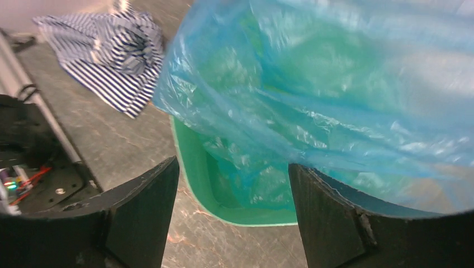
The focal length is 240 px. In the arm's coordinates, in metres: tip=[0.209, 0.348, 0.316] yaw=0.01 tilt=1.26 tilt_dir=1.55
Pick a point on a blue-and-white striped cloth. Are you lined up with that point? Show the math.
Blue-and-white striped cloth: pixel (105, 44)
Spot straight below the gripper: (220, 204)
Error right in the picture ≈ -0.214 m
Error up in the picture ≈ 0.269 m
Picture right, in the arm's axes = (cos(yaw), sin(yaw)) = (cos(0.01), sin(0.01)) = (1.000, 0.010)
Picture up, in the arm's axes = (-sin(yaw), cos(yaw)) = (-0.010, 1.000)
Move = error right · picture right + error up · picture up = -0.214 · (1.000, 0.010) + 0.269 · (-0.010, 1.000) = (-0.217, 0.267) m
New position = tip + move = (0.209, 0.348) + (-0.217, 0.267) = (-0.008, 0.615) m
Length of the move = √((-0.217)² + 0.267²) = 0.344 m
Lined up (within 0.02 m)? 0.344 ≥ 0.02, so no
